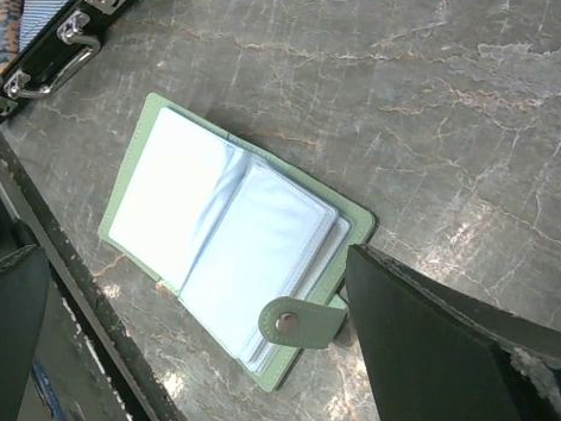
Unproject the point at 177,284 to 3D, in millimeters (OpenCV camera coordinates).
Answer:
(-62, 45, 305)

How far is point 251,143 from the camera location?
11.48 inches

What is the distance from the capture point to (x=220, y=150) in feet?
0.948

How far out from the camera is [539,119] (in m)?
0.216

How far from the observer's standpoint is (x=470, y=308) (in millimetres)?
101

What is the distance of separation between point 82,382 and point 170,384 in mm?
94

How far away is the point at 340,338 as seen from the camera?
0.817 feet

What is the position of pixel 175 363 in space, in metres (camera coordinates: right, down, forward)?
(-0.064, 0.093, 0.309)

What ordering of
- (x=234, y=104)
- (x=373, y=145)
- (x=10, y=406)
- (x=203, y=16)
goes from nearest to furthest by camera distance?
(x=10, y=406) < (x=373, y=145) < (x=234, y=104) < (x=203, y=16)

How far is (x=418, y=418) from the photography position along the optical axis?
0.354 feet

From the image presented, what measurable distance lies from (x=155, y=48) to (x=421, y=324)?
1.077ft

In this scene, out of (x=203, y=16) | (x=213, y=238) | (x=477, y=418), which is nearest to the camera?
(x=477, y=418)

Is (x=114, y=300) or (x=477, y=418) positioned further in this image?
(x=114, y=300)

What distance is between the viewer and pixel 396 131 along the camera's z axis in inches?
9.83

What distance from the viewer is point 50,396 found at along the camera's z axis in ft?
1.226

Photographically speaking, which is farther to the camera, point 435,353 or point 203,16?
point 203,16

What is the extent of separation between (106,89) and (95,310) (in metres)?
0.178

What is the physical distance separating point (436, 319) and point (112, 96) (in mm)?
358

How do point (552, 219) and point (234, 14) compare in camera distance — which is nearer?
point (552, 219)

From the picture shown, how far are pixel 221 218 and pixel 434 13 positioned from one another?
148 millimetres

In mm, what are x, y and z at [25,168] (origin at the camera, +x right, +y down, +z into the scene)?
(-249, -41, 470)

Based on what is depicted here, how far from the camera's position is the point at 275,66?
301 millimetres

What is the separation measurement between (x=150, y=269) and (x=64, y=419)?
138mm
